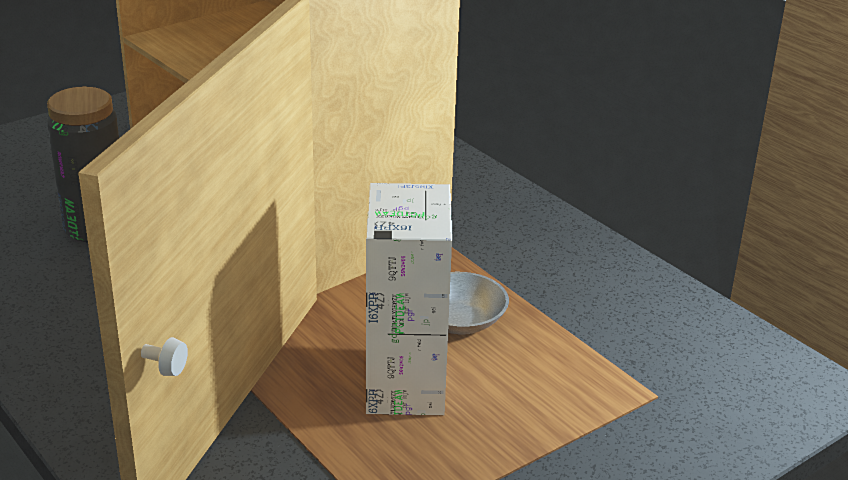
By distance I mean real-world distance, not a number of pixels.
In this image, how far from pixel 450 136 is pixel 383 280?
0.296 metres

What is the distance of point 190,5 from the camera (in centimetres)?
140.2

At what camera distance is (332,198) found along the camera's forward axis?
1.193 meters

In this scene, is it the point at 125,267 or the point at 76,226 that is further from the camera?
the point at 76,226

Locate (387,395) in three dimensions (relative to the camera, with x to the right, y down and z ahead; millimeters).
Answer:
(-31, 133, 1070)

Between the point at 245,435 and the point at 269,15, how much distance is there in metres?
0.351

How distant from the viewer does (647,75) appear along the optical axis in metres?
3.800

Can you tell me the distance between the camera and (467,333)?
3.834 ft

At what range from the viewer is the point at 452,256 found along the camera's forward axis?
1299mm

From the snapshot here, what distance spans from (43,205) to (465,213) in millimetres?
462

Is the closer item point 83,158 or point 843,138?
point 83,158

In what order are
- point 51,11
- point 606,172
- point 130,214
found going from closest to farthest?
point 130,214
point 606,172
point 51,11

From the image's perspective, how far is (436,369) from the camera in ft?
3.463

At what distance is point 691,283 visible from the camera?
1271mm

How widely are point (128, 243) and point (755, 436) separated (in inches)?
22.04

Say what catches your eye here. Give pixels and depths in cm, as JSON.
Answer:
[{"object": "bowl", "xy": [474, 302], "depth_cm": 121.9}]

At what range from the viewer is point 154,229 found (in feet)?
2.867

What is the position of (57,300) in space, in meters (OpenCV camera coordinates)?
(-0.356, 0.059, 1.219)
